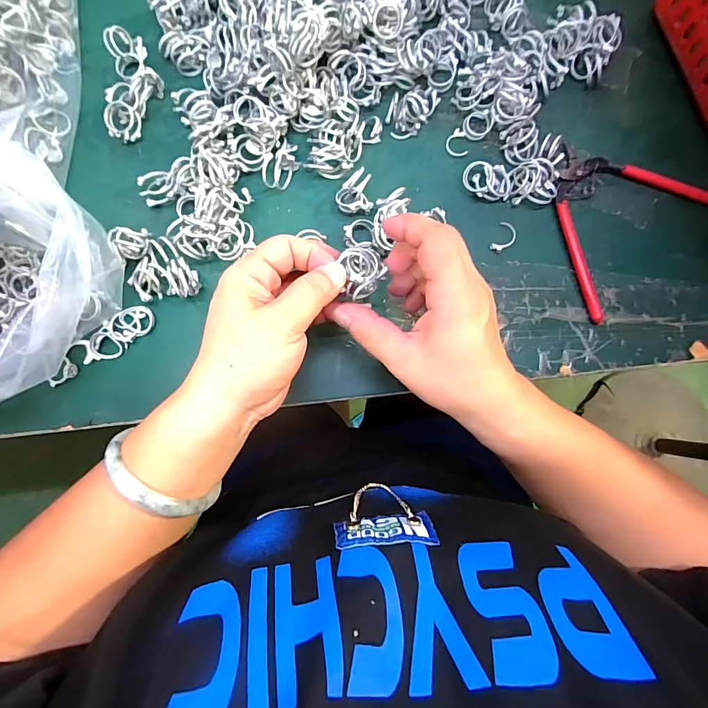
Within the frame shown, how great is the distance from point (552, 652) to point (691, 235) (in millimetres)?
339

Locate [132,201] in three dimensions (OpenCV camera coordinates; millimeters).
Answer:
(-174, -120, 316)

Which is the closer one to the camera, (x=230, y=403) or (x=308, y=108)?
(x=230, y=403)

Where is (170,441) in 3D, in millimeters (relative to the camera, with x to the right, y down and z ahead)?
(-96, 46, 210)

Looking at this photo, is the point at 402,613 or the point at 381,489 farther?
the point at 381,489

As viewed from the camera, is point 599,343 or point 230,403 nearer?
point 230,403

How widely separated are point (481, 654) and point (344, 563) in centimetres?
6.6

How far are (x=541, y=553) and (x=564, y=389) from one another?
975 millimetres

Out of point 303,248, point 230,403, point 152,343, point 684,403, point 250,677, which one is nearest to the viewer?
point 250,677

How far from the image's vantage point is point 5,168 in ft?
0.759

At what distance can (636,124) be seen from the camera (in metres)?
0.338

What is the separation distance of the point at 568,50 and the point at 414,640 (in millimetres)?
428

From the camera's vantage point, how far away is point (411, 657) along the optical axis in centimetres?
16.5

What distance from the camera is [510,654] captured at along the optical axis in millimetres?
160

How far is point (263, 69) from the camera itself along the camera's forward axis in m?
0.299

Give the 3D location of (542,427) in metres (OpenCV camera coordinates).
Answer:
(0.115, 0.045, 0.245)

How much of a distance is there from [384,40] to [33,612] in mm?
434

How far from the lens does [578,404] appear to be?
103.2 centimetres

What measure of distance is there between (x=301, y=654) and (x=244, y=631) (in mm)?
26

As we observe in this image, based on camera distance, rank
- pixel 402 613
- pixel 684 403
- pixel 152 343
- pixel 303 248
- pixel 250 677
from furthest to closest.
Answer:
pixel 684 403, pixel 152 343, pixel 303 248, pixel 402 613, pixel 250 677

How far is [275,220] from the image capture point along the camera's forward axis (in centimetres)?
32.3

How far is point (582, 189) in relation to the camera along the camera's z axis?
0.329 meters

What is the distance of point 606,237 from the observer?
0.326 m
